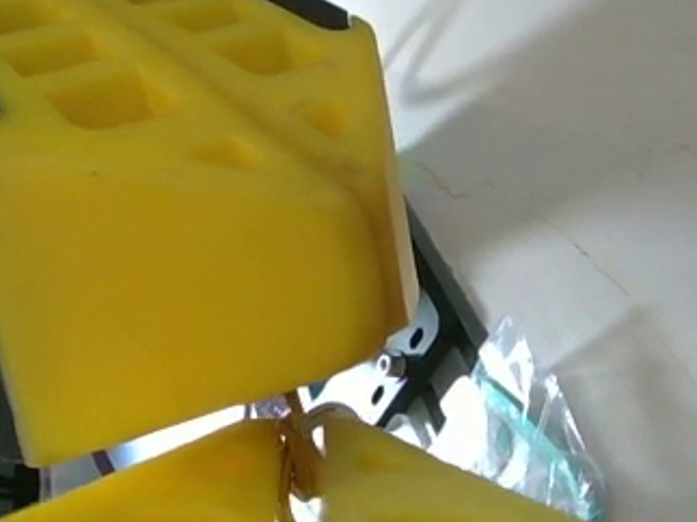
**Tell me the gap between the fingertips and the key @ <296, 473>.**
0.5 inches.

